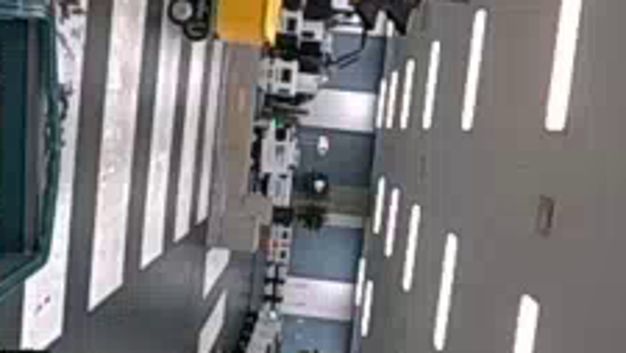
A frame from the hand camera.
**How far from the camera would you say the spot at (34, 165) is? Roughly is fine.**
~0.4 meters

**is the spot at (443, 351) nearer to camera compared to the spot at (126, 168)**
no

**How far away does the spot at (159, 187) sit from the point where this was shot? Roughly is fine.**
~4.3 meters

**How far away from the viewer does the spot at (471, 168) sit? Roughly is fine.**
~6.1 meters

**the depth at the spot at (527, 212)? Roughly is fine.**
~4.5 meters

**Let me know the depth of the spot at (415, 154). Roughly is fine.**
~9.3 meters

